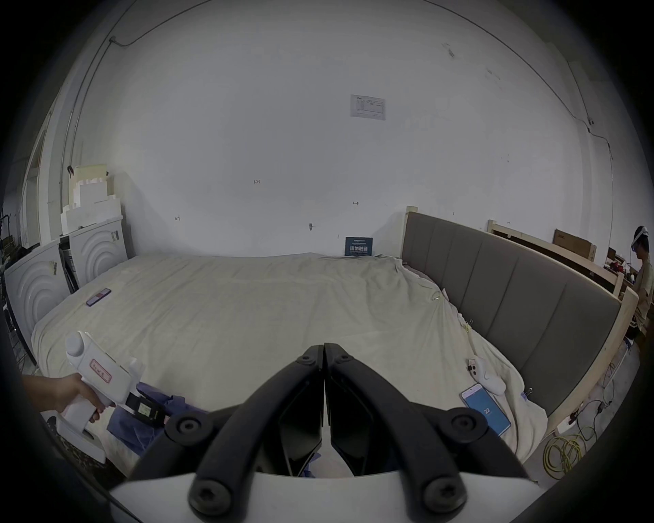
Of the point at (368, 175) and the point at (230, 365), the lower depth value goes to the point at (230, 365).
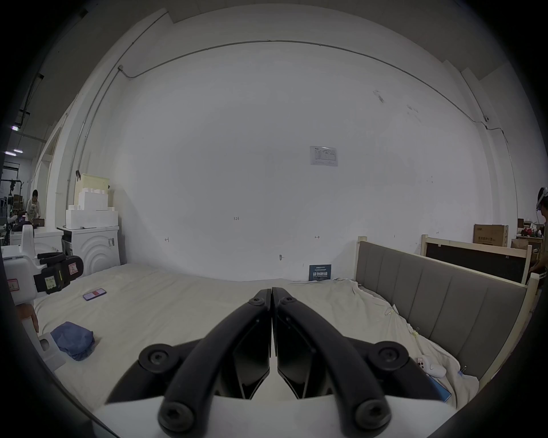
Of the point at (179, 321) and the point at (297, 215), the lower depth value goes to the point at (179, 321).
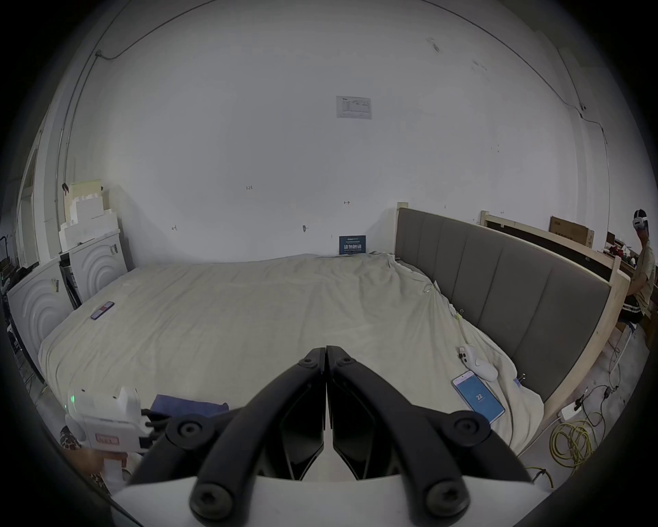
Of the point at (453, 334) and the point at (400, 98), the lower depth value goes to the point at (453, 334).
